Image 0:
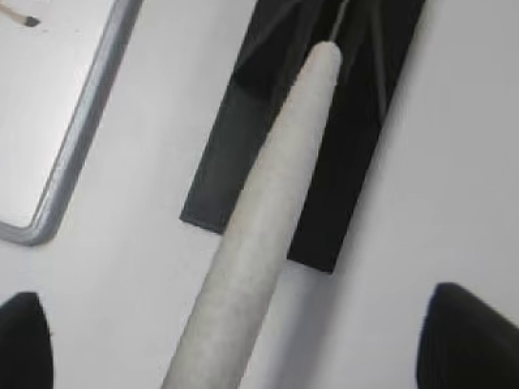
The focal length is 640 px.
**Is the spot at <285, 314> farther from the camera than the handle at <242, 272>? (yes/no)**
yes

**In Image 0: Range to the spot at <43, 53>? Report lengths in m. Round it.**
0.31 m

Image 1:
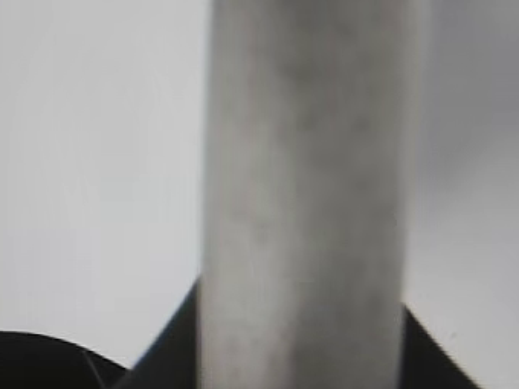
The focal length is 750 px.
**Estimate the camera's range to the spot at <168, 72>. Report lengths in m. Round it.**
0.21 m

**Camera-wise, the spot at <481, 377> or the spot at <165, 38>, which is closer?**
the spot at <165, 38>

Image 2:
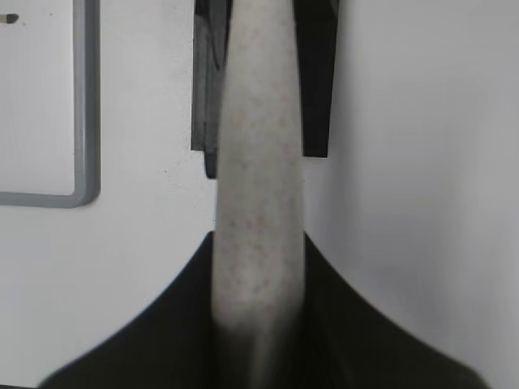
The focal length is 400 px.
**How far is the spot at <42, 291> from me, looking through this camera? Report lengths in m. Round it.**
0.25 m

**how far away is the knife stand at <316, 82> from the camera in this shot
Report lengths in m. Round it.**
0.22 m

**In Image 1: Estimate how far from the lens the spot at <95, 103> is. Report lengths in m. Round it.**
0.22 m

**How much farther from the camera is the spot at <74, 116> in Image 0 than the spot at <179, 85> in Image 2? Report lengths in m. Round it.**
0.08 m

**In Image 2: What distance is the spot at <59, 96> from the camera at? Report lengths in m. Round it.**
0.22 m

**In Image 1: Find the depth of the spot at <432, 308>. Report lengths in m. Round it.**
0.25 m

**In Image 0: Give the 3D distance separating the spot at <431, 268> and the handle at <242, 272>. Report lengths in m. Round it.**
0.17 m

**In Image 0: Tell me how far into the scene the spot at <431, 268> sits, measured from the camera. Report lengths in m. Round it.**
0.31 m

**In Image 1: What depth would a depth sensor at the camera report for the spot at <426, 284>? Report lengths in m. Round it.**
0.24 m

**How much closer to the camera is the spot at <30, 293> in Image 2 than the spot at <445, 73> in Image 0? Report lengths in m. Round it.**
0.07 m

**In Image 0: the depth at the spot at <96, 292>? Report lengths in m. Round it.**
0.31 m

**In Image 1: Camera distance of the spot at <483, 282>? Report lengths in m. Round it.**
0.24 m

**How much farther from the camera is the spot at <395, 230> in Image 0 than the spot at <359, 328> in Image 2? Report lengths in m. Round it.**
0.24 m

